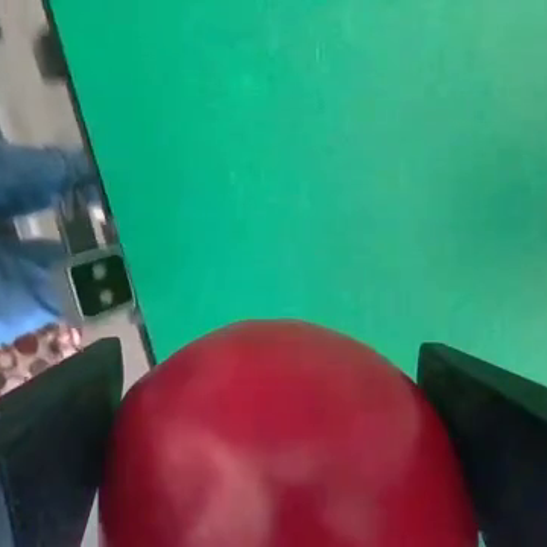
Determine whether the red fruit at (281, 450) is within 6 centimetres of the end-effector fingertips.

Yes

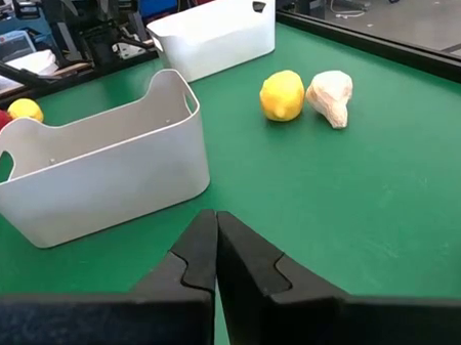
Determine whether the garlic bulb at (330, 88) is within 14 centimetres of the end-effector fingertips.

No

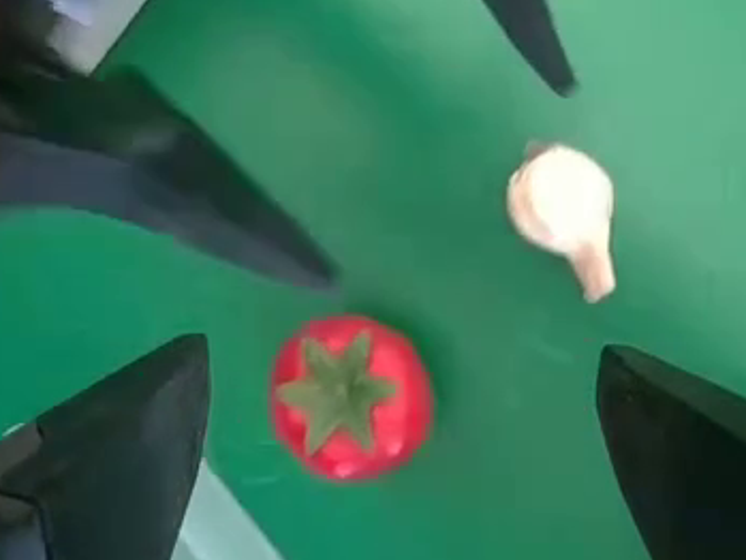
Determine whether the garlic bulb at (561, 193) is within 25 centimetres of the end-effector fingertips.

Yes

